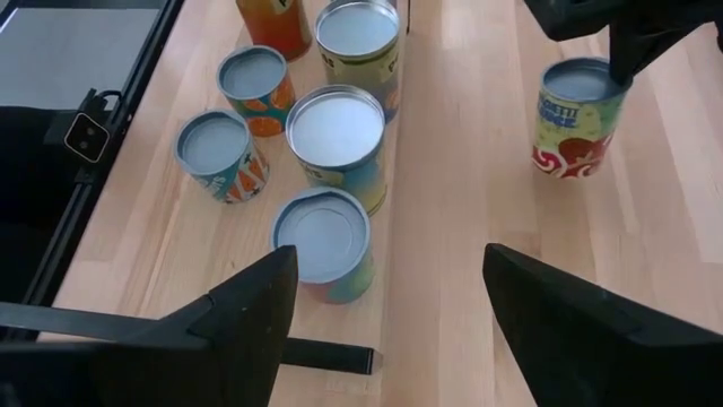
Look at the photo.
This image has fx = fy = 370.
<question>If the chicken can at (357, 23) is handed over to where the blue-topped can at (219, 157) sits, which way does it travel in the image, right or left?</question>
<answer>left</answer>
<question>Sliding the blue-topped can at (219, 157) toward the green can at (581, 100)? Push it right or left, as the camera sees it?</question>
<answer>right</answer>
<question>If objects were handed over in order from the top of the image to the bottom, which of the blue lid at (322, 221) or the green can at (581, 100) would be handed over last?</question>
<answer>the blue lid</answer>
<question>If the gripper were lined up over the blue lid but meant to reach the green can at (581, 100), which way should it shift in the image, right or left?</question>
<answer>right</answer>
